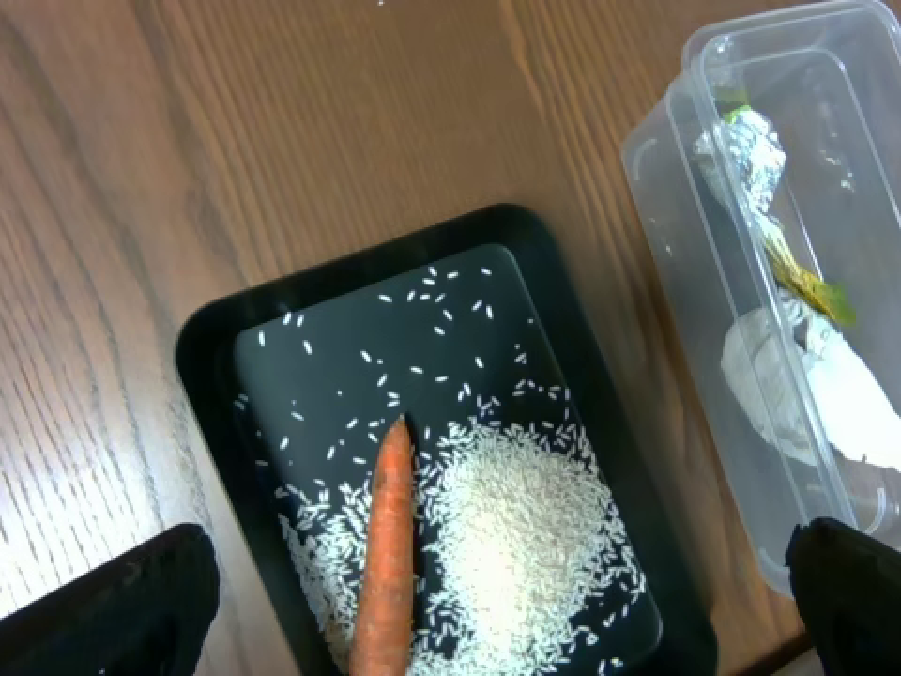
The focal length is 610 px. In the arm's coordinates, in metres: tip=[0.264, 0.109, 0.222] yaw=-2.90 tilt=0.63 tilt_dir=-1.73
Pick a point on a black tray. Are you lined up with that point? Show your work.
Black tray: at (314, 372)
Where the gripper would land, going straight down: (373, 455)
Error right in the image ~ -0.030 m
Error up in the image ~ 0.041 m
Image right, in the arm's axes = (cos(yaw), sin(yaw)) = (cos(-2.90), sin(-2.90)) = (-0.971, -0.239)
Image up, in the arm's axes = (-sin(yaw), cos(yaw)) = (0.239, -0.971)
Move = error right * image right + error up * image up = -0.030 * (-0.971, -0.239) + 0.041 * (0.239, -0.971) = (0.039, -0.033) m
Target = tip + move = (0.264, 0.109) + (0.039, -0.033) = (0.303, 0.076) m
Distance to move = sqrt(0.039**2 + (-0.033)**2) = 0.051 m
Lined up (within 0.02 m)? 0.051 >= 0.02, so no
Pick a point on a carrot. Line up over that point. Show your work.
Carrot: at (380, 646)
Where the gripper would land, going straight down: (373, 455)
Error right in the image ~ 0.004 m
Error up in the image ~ -0.087 m
Image right, in the arm's axes = (cos(yaw), sin(yaw)) = (cos(-2.90), sin(-2.90)) = (-0.971, -0.239)
Image up, in the arm's axes = (-sin(yaw), cos(yaw)) = (0.239, -0.971)
Move = error right * image right + error up * image up = 0.004 * (-0.971, -0.239) + (-0.087) * (0.239, -0.971) = (-0.025, 0.084) m
Target = tip + move = (0.264, 0.109) + (-0.025, 0.084) = (0.239, 0.193) m
Distance to move = sqrt((-0.025)**2 + 0.084**2) = 0.088 m
Lined up before moving (within 0.02 m)? 0.088 >= 0.02, so no
